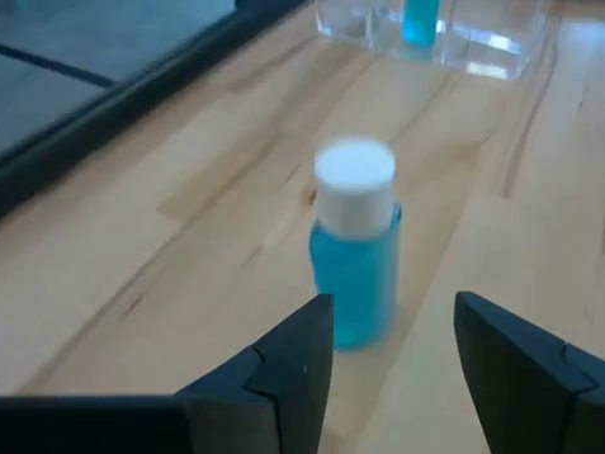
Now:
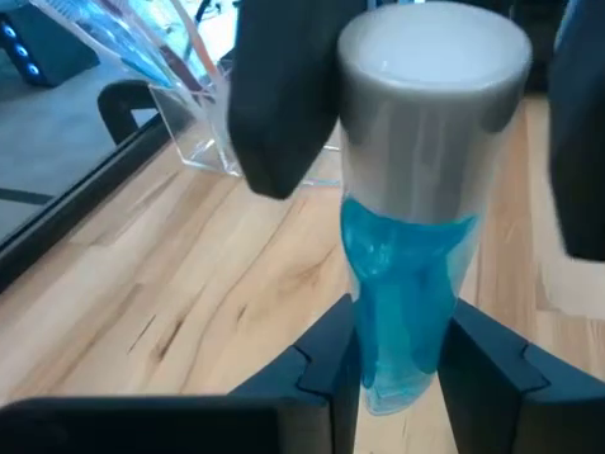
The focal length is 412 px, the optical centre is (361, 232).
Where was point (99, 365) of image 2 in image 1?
[247, 197]
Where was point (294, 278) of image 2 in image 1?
[451, 153]
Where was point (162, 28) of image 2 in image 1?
out of view
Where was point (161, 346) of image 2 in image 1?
[310, 192]
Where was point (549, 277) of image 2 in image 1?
out of view
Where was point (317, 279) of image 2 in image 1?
[477, 156]
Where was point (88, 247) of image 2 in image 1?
[225, 92]
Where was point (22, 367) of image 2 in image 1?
[168, 185]
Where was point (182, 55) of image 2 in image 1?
out of view
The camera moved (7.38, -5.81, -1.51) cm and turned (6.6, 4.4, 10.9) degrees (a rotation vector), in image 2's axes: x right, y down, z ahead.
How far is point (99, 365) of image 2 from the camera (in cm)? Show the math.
In image 1: (247, 197)
Lens distortion: small
Corrected for the turn = (247, 197) rotated by (-6.6, -4.4, -10.9) degrees = (212, 270)
Parallax in x = 212 - 99 = 113 px
Pixels from centre = 212 - 361 = -149 px
Depth = (focal length * move right - pixels from centre * move ahead) / parallax = (412 * 7.38 - (-149) * (-1.51)) / 113 = (3040.56 - 224.99) / 113 = 2815.57 / 113 = 24.9 cm
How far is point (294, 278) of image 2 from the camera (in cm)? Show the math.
In image 1: (451, 153)
Lens distortion: small
Corrected for the turn = (451, 153) rotated by (-6.6, -4.4, -10.9) degrees = (406, 190)
Parallax in x = 406 - 294 = 112 px
Pixels from centre = 406 - 361 = 45 px
Depth = (focal length * move right - pixels from centre * move ahead) / parallax = (412 * 7.38 - 45 * (-1.51)) / 112 = (3040.56 - (-67.95)) / 112 = 3108.51 / 112 = 27.8 cm
